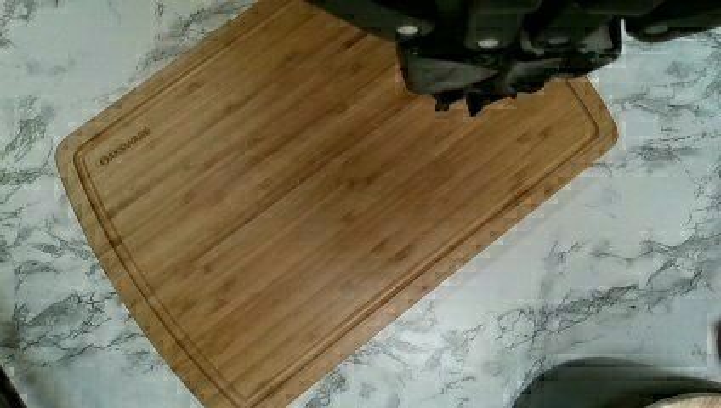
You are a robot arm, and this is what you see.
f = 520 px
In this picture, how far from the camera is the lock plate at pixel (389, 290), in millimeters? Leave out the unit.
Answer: Not in view.
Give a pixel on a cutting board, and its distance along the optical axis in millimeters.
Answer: (323, 221), 432 millimetres
